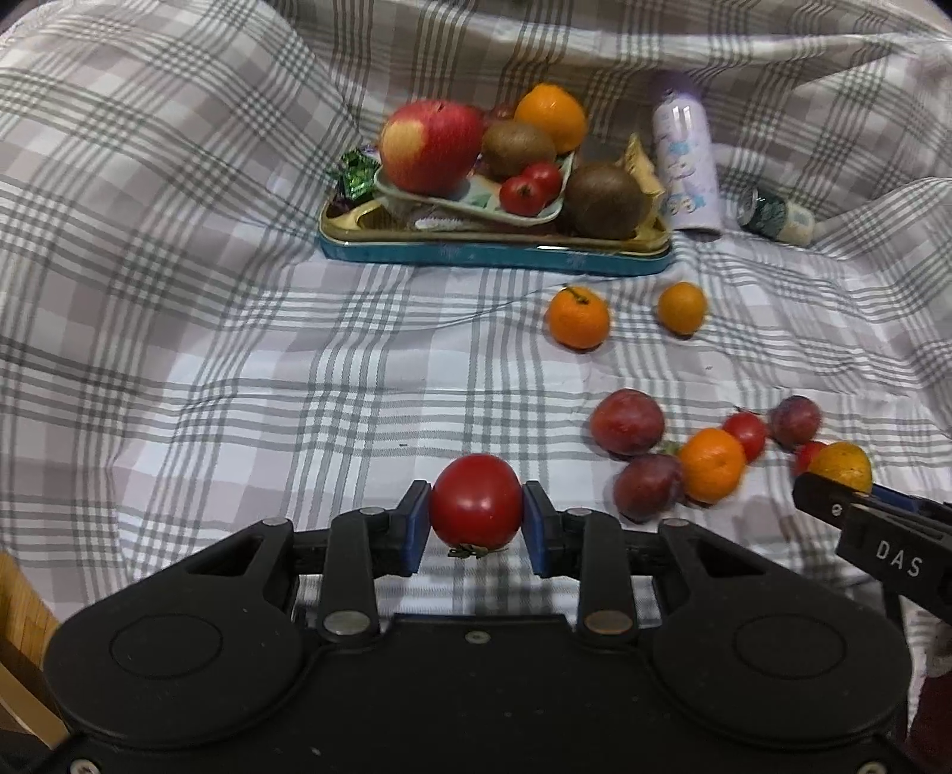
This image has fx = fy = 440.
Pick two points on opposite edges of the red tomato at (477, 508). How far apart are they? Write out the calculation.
Real size: about 3.4 cm
Endpoints: (466, 455), (486, 552)
Size in the image = sqrt((486 - 466)^2 + (552 - 455)^2) = 99 px
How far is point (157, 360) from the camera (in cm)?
27.0
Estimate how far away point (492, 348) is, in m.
0.29
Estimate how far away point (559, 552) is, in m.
0.10
